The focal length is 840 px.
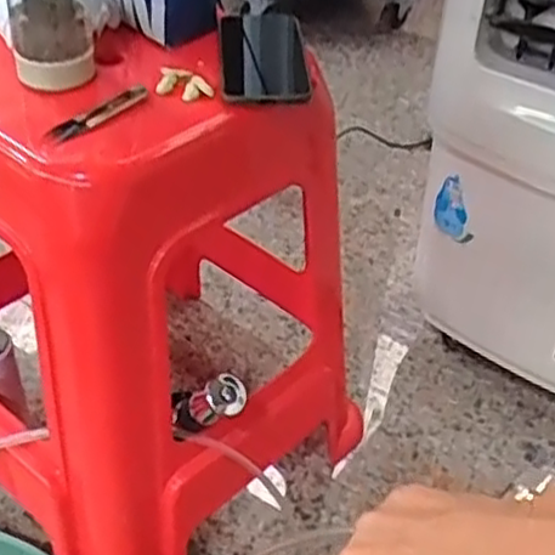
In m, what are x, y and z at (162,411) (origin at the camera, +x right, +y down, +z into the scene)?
(-0.103, 0.120, 0.748)

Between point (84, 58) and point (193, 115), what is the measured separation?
0.338 feet

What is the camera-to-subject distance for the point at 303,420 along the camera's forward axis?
90.8cm

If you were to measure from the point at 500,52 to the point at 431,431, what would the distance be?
468mm

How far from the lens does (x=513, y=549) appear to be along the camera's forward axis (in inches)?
10.68

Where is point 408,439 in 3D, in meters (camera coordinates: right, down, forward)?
(0.164, 0.202, 1.054)

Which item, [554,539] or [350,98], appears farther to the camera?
[350,98]

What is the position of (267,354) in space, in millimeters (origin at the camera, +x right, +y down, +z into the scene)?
(-14, 106, 1165)

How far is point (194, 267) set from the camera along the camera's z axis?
3.780 feet

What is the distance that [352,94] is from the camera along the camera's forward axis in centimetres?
166.0

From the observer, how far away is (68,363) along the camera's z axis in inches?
27.39

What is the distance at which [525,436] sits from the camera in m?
1.065

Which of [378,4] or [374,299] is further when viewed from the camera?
[378,4]

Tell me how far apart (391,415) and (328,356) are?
0.216 metres

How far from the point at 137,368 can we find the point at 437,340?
0.575 meters

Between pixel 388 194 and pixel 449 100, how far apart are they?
1.858 feet

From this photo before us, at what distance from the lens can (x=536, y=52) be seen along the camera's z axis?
84.5cm

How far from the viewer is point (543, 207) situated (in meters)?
0.880

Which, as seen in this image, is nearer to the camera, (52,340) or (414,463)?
(52,340)

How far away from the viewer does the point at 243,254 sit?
1075 mm

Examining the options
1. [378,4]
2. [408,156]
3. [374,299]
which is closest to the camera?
[374,299]

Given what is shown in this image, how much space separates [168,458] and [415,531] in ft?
1.700

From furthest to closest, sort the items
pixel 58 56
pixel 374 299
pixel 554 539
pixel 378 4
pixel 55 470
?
pixel 378 4 → pixel 374 299 → pixel 55 470 → pixel 58 56 → pixel 554 539
